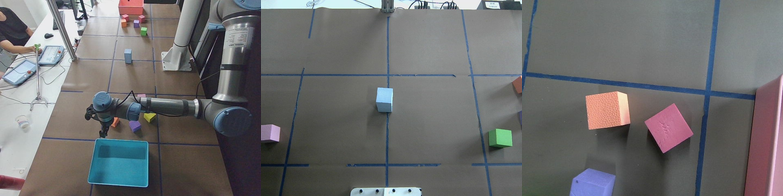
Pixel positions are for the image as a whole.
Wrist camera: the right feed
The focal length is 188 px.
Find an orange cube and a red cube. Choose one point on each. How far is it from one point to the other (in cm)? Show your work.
Orange cube: pixel (608, 109), depth ≈ 32.8 cm
Red cube: pixel (668, 127), depth ≈ 31.5 cm
Gap in the image plane ≈ 10.8 cm
Depth gap = 32.8 - 31.5 = 1.3 cm
Distance = √(gap in the image plane² + depth gap²) = √(10.8² + 1.3²) = 10.9 cm
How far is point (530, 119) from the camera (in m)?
0.411
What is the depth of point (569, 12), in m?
0.416
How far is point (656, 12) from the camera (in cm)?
39.0
